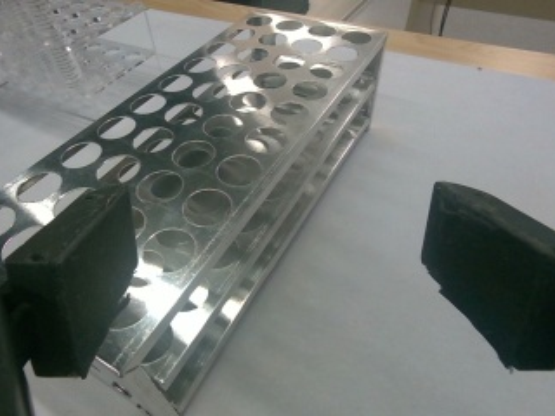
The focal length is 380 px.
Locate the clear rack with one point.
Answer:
[49,44]

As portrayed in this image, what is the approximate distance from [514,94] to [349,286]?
24.3 cm

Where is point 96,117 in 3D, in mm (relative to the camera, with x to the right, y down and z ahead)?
(-154, -77, 309)

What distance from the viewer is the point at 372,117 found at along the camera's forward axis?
0.967 feet

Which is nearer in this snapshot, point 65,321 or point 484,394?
point 65,321

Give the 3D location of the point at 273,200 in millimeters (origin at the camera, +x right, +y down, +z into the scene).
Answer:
(-3, -4, 188)

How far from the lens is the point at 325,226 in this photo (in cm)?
23.4

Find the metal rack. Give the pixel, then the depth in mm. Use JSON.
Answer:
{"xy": [189, 189], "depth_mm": 152}

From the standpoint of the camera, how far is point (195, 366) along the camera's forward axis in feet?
0.53

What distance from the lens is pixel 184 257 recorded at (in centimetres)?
13.1

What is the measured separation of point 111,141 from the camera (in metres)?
0.17

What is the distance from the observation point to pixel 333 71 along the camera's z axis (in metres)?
0.21

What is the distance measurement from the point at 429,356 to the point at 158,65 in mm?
319

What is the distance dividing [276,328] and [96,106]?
245 millimetres

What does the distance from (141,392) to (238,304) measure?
0.199ft

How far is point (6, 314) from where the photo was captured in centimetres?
5.8

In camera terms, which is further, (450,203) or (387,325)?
(387,325)

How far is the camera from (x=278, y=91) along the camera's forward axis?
19.9 centimetres

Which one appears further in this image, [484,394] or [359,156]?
[359,156]
